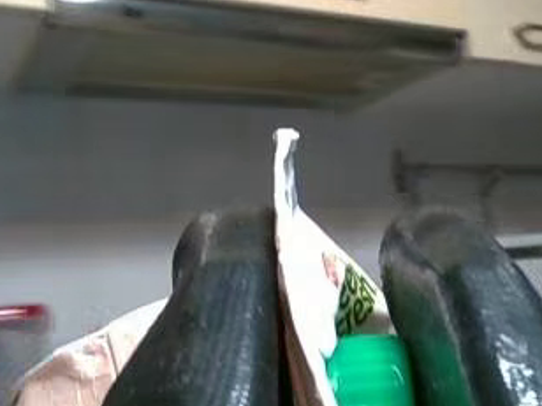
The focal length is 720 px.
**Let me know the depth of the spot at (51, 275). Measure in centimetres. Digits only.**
99.3

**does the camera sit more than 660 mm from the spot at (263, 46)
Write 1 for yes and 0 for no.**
1

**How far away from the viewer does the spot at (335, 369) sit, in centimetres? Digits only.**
7.4

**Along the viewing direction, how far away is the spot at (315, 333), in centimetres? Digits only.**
7.3

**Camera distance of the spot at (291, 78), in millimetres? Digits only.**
1037

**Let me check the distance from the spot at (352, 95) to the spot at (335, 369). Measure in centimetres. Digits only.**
110.2

